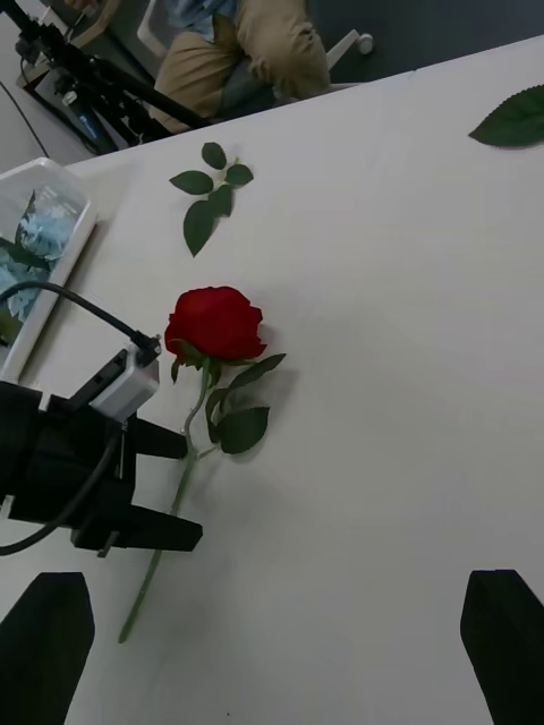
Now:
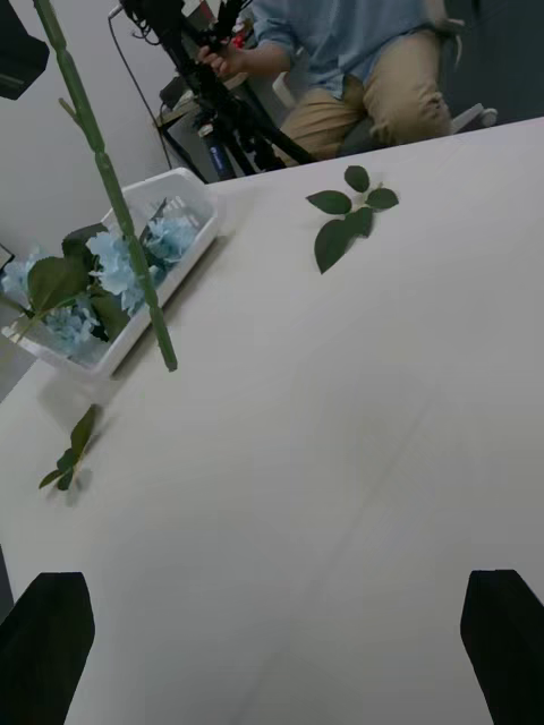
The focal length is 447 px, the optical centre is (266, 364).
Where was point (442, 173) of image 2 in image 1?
[288, 145]
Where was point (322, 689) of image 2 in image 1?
[222, 628]
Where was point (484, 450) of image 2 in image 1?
[327, 412]
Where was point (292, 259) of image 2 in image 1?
[168, 244]
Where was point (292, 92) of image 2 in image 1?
[160, 39]
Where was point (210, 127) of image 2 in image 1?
[73, 94]
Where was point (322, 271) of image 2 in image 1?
[193, 254]
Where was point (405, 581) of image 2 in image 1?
[275, 531]
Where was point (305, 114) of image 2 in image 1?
[178, 63]
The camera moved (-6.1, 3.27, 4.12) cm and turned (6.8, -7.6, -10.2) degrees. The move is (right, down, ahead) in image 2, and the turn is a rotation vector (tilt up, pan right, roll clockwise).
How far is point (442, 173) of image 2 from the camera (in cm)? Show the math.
Match in image 1: (288, 145)
Lens distortion: small
Without the rotation = (288, 145) rotated by (-6.8, 7.6, 10.2) degrees = (378, 216)
Shift in x = 378 - 442 = -64 px
Pixels from centre = 378 - 266 = 112 px
Depth = (focal length * move right - pixels from centre * move ahead) / shift = (447 * (-6.1) - 112 * 4.12) / (-64) = (-2726.7 - 461.44) / (-64) = -3188.14 / (-64) = 49.8 cm
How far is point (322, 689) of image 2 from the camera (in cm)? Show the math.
Match in image 1: (222, 628)
Lens distortion: too large to triangulate
Depth ~ 26.2 cm
